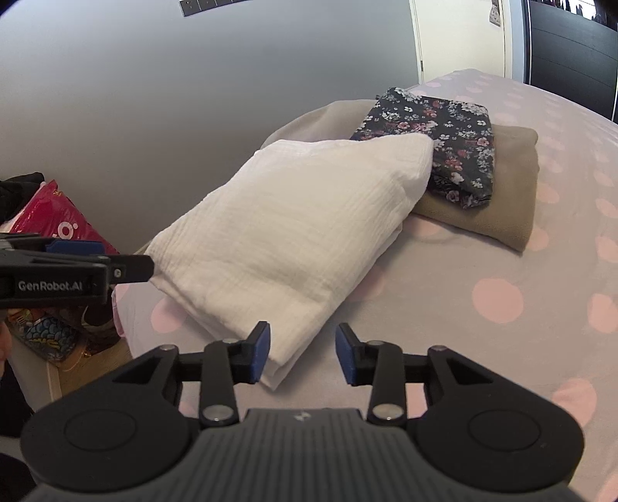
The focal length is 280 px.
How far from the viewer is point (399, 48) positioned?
1.780 m

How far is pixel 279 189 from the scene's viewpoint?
310mm

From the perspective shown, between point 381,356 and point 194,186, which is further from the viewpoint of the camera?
point 194,186

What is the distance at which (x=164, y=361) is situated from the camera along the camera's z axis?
3.08 inches

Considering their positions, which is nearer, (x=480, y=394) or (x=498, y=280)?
(x=480, y=394)

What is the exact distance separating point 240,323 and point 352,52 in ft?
6.447

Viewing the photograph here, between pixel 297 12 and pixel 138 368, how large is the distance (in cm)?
178.0

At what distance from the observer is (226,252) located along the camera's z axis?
296 mm

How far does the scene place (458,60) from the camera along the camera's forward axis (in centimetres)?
172.1

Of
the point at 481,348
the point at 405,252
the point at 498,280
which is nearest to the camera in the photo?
the point at 481,348

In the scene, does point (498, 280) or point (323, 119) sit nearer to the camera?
point (498, 280)

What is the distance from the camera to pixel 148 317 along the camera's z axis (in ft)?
1.392

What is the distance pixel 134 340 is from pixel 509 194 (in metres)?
0.632

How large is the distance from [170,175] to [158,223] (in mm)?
242

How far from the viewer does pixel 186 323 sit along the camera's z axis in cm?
39.7

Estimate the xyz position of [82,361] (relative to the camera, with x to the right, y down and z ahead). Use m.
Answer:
(-0.989, 0.450, 0.950)

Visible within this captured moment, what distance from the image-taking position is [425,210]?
0.408m

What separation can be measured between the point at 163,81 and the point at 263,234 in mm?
1181

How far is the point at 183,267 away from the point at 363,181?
0.746 feet

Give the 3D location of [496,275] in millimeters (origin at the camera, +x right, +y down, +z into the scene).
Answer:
(257, 20, 324)

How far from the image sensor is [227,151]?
1370mm

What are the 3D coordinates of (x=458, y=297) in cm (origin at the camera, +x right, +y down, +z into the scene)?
(19.2, 4.5, 32.1)

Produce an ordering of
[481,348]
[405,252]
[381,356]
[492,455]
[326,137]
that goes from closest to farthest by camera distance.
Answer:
[492,455] → [381,356] → [481,348] → [405,252] → [326,137]
